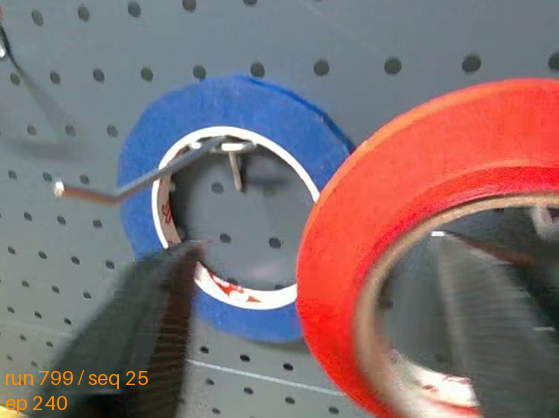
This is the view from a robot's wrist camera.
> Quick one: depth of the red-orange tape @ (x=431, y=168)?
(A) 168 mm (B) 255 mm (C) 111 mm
(C)
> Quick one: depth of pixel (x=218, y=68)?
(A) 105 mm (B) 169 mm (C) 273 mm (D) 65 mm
(B)
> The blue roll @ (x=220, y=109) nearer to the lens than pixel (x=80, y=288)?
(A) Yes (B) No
(A)
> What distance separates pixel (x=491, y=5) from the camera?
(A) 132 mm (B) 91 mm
(A)
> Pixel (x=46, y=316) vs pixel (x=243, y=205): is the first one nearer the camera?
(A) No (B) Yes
(A)
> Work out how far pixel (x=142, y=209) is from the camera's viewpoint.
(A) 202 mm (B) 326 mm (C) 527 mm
(A)
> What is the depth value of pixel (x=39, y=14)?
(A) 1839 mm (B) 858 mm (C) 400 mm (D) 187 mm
(D)
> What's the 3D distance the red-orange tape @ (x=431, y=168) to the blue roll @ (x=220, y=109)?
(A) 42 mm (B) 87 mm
(B)
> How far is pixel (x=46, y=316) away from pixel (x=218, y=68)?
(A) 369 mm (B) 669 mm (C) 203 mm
(C)
